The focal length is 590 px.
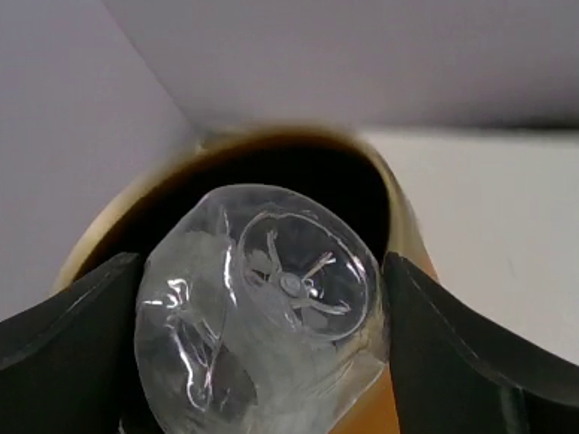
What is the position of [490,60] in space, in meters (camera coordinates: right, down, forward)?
(0.219, -0.171, 0.633)

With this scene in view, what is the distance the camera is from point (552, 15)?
560 mm

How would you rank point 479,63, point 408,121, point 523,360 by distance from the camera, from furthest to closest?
point 408,121 > point 479,63 > point 523,360

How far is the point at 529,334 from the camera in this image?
48.0cm

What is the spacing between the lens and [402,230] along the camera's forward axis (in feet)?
0.910

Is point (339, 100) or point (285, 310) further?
point (339, 100)

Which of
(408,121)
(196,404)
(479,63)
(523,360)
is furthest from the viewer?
(408,121)

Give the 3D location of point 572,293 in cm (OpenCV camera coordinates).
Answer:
(23.6, 6.3, 48.7)

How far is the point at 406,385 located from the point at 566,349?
397mm

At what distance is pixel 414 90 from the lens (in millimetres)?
706

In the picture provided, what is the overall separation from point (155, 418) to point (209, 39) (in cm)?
71.5

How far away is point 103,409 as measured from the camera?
0.117 meters

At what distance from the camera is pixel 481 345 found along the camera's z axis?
0.089 meters

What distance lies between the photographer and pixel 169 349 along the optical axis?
0.125 metres

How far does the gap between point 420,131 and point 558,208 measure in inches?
7.58

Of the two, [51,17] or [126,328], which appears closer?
[126,328]

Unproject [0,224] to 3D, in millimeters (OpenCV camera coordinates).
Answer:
(-355, 9, 713)

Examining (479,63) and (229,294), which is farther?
(479,63)

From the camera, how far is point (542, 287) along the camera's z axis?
501mm

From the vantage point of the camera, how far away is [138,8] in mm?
785

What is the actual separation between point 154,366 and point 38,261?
0.700 metres

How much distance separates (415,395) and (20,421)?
70mm

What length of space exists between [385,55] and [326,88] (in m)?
0.108
